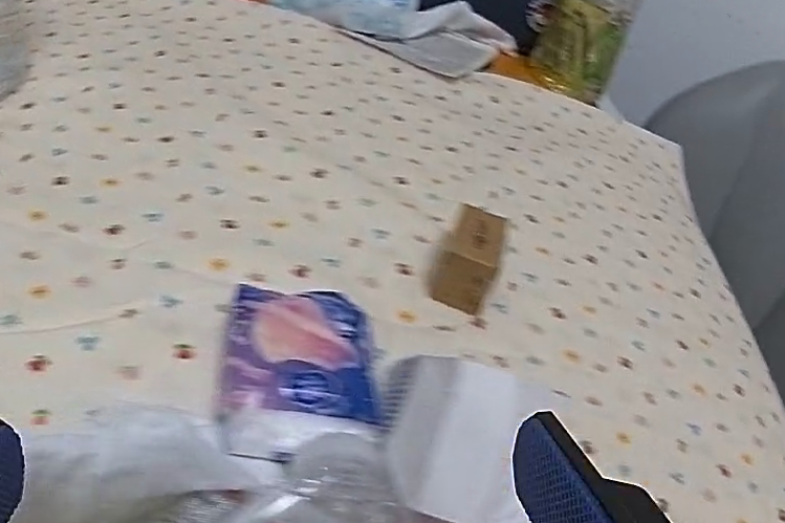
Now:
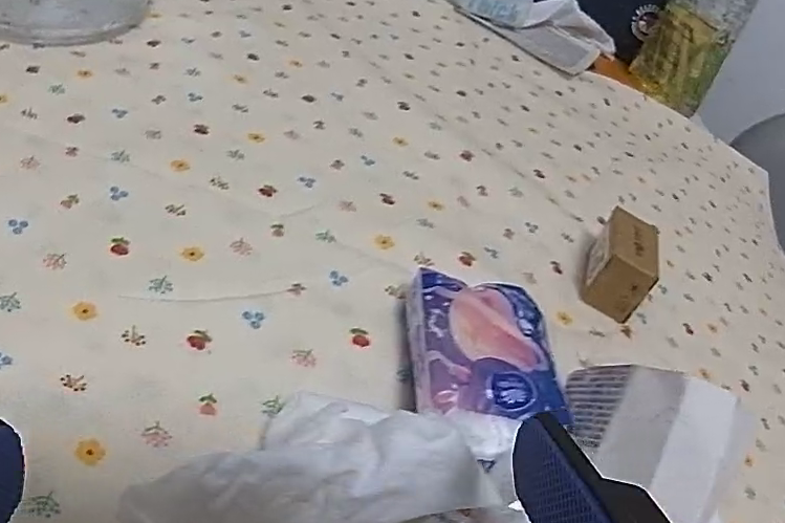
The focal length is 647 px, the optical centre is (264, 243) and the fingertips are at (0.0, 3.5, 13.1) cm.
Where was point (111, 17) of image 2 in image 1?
out of view
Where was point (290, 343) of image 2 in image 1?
[118, 360]
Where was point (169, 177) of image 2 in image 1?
[26, 227]
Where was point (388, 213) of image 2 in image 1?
[227, 236]
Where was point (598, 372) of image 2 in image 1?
[404, 364]
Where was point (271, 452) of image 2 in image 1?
[40, 442]
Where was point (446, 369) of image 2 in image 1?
[242, 372]
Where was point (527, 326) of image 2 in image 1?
[345, 328]
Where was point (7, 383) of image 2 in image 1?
out of view
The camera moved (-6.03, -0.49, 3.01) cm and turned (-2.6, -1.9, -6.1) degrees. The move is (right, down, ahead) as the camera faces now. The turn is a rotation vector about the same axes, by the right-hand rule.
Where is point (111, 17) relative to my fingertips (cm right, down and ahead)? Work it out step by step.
Same point in image 1: out of view, so can't triangulate
Depth by eye: about 32.5 cm
Right of the camera: about -8.2 cm
Down from the camera: about -12.2 cm
From the fingertips = (right, down, depth) - fingertips = (-8.2, -12.2, 32.5) - (0.0, 3.5, 13.1) = (-8.2, -15.7, 19.4) cm
Between the fingers? no
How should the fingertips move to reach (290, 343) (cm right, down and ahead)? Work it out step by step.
Same point in image 1: (118, 360)
Lens distortion: small
With the camera's turn undone = (118, 360) rotated by (2.6, 1.9, 6.1) degrees = (131, 314)
Parallax in x = 131 - 290 = -159 px
Pixels from centre = 131 - 264 = -133 px
Depth = (focal length * move right - pixels from centre * move ahead) / parallax = (647 * (-6.03) - (-133) * 3.01) / (-159) = (-3901.41 - (-400.33)) / (-159) = -3501.08 / (-159) = 22.0 cm
Right of the camera = (x - centre x) * depth / focal length = (290 - 264) * 22.0 / 647 = 0.9 cm
Down from the camera = (y - centre y) * depth / focal length = (343 - 243) * 22.0 / 647 = 3.4 cm
From the fingertips = (right, down, depth) - fingertips = (0.9, 3.4, 22.0) - (0.0, 3.5, 13.1) = (0.9, -0.1, 8.9) cm
Between the fingers? no
